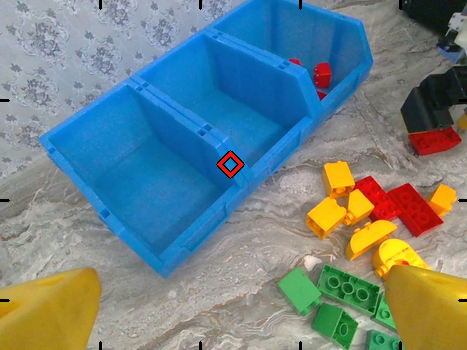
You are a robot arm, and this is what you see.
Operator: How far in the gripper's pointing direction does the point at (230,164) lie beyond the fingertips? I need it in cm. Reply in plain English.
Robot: 24.9 cm more.
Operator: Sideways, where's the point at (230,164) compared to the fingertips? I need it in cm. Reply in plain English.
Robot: 1.2 cm left, roughly.
